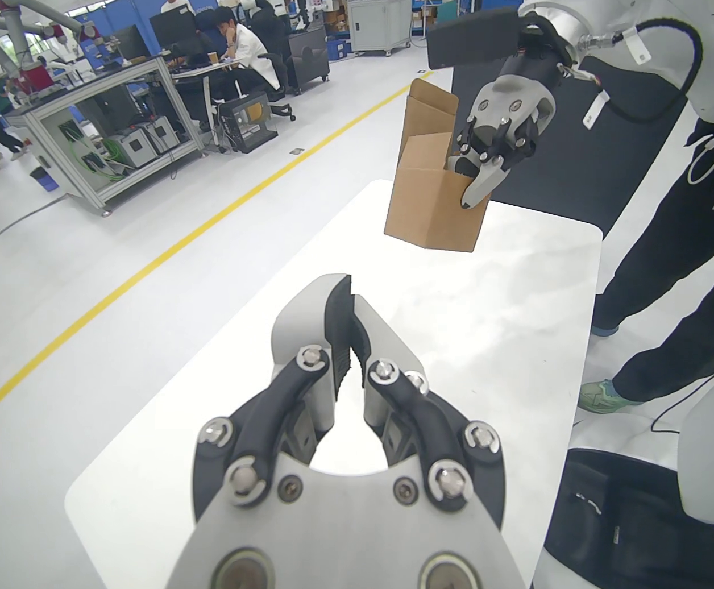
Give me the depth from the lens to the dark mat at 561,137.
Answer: 956 mm
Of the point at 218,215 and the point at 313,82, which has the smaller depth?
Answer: The point at 218,215
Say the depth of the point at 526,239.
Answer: 605 mm
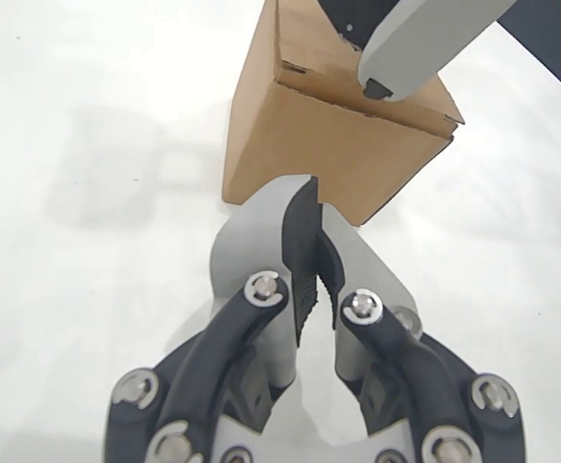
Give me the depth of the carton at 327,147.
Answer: 148 mm
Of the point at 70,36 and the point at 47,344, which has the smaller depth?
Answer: The point at 47,344
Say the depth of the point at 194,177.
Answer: 189 mm
